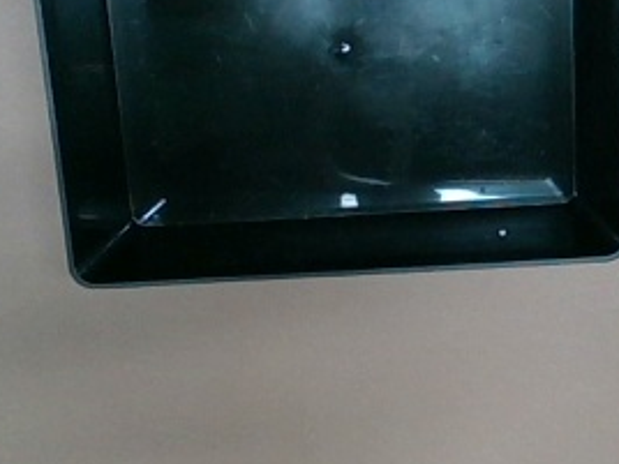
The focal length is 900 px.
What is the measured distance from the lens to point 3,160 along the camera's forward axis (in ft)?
2.021

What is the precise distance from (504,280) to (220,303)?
0.644ft

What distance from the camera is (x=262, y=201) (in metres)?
0.606

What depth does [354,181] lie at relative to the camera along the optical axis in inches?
23.47

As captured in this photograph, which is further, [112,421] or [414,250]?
[112,421]

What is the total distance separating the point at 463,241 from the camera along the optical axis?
55.0 cm

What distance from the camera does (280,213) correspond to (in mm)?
607

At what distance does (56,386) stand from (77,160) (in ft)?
0.647

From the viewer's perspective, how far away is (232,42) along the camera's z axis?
0.579 meters

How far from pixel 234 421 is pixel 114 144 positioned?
216 mm

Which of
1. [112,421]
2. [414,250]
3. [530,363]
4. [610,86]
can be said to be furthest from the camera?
[112,421]

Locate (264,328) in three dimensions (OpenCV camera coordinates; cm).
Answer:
(-3.0, 6.7, 63.2)

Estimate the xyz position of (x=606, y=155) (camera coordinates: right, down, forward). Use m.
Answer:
(0.179, -0.046, 0.524)

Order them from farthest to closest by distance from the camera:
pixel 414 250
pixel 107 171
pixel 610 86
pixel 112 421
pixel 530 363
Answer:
pixel 112 421, pixel 530 363, pixel 107 171, pixel 414 250, pixel 610 86

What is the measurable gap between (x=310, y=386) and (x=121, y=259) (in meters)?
0.167

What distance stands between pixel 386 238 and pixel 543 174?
115 millimetres

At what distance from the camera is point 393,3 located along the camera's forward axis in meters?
0.562

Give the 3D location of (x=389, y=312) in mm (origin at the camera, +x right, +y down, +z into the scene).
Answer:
(56, 56, 619)

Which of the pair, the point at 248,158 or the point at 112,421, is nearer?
the point at 248,158

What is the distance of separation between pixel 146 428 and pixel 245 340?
3.98 inches

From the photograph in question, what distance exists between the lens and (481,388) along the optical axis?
0.628m

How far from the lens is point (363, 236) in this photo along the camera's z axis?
0.573 meters

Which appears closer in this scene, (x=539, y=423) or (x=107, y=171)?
(x=107, y=171)
